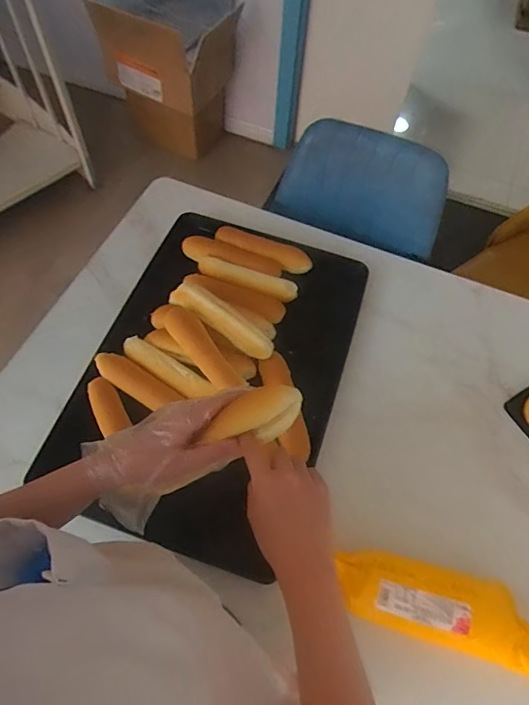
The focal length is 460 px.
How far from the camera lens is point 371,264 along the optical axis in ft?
2.987

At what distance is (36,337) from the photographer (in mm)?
784

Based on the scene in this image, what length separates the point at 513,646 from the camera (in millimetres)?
595

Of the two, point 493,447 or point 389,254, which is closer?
point 493,447

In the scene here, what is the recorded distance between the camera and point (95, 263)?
850 mm

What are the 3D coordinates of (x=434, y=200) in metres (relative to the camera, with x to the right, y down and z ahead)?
(0.314, -0.282, 0.859)

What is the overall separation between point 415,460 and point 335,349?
22.2 cm

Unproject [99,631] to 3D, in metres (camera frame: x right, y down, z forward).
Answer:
(-0.095, 0.160, 0.267)

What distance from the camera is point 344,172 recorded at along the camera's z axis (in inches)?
35.13

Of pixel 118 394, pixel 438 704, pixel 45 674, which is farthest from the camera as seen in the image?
pixel 118 394

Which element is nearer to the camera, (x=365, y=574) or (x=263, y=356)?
(x=365, y=574)

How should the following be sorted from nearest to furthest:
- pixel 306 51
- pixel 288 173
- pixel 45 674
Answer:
pixel 45 674 → pixel 288 173 → pixel 306 51

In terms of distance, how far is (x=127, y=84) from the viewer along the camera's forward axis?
1.432 metres

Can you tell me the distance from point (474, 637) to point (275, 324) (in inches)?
20.94

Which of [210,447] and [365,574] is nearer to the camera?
[210,447]

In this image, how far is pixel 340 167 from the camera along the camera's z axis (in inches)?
34.93

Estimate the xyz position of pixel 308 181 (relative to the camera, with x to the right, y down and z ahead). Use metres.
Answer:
(0.087, -0.338, 0.917)

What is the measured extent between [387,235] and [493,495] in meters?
0.521

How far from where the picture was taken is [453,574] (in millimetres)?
630

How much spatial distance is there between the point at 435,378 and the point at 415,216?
0.324 m

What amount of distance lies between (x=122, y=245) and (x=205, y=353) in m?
0.286

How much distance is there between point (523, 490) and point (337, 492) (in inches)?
12.20

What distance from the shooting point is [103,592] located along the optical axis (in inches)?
11.91
